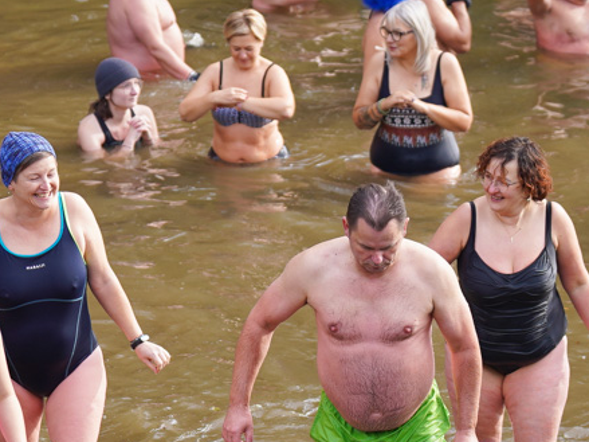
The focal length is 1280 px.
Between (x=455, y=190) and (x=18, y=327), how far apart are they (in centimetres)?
470

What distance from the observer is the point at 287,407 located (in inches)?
296

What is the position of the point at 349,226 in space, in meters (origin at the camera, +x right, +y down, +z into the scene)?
(0.24, 0.02, 5.61)

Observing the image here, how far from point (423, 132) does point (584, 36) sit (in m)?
4.31

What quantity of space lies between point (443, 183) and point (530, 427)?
397cm

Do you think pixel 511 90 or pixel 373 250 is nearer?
pixel 373 250

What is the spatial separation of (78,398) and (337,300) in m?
1.42

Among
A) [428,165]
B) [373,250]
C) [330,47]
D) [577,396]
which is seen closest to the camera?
[373,250]

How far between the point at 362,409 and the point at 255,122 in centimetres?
509

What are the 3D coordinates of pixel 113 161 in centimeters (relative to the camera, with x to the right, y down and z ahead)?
(-155, -50, 1107)

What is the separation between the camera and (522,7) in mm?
15295

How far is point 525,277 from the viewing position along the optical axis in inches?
240

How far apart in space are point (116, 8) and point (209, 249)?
11.6ft

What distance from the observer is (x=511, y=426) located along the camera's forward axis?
22.6 feet

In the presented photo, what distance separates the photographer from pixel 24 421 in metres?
6.41

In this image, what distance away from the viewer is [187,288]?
29.3ft

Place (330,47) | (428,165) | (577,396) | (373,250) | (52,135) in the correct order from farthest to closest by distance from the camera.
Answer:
(330,47), (52,135), (428,165), (577,396), (373,250)

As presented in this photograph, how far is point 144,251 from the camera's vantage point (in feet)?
31.2

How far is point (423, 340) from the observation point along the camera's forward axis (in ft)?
18.9

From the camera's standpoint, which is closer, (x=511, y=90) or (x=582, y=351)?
(x=582, y=351)

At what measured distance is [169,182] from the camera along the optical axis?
422 inches

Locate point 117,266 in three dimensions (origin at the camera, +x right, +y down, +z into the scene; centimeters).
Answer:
(-127, 33, 926)

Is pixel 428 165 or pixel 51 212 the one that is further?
pixel 428 165
